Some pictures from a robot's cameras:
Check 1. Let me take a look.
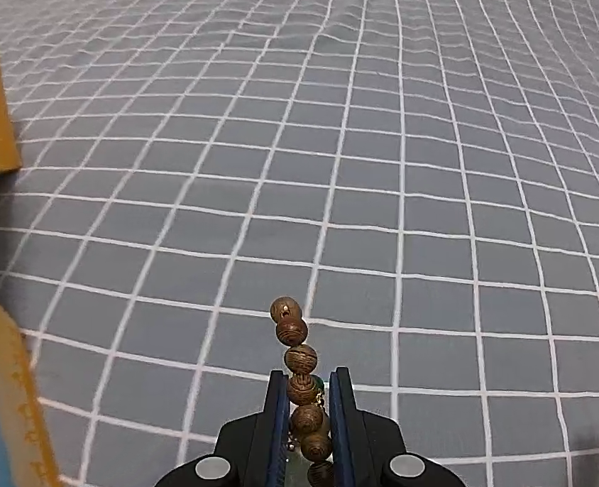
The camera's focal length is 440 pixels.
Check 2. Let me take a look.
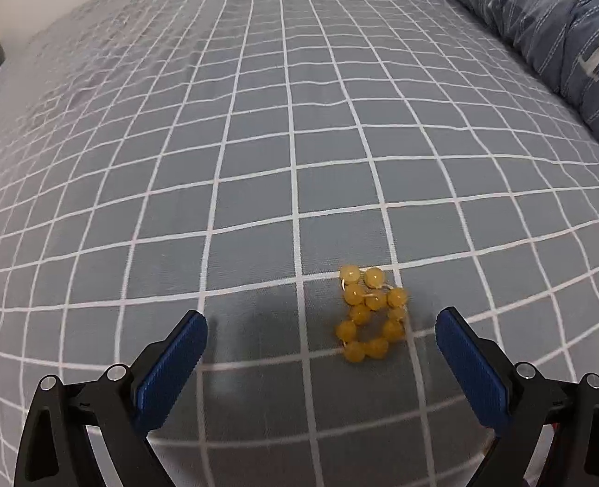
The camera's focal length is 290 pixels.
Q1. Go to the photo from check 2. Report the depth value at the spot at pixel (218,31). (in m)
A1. 0.30

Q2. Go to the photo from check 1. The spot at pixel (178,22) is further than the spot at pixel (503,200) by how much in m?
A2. 0.20

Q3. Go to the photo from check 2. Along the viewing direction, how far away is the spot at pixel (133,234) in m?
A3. 0.15

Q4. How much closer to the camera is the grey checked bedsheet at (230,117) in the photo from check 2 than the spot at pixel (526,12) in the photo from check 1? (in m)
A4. 0.39

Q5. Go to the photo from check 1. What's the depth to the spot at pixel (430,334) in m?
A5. 0.23

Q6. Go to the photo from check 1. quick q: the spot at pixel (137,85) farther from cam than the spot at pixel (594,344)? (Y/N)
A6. Y

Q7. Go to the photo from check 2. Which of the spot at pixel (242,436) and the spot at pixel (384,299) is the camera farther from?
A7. spot at pixel (384,299)

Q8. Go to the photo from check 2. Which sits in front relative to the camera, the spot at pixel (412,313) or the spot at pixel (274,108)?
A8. spot at pixel (412,313)

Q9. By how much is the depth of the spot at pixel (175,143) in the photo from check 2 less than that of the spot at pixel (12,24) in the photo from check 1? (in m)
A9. 0.36

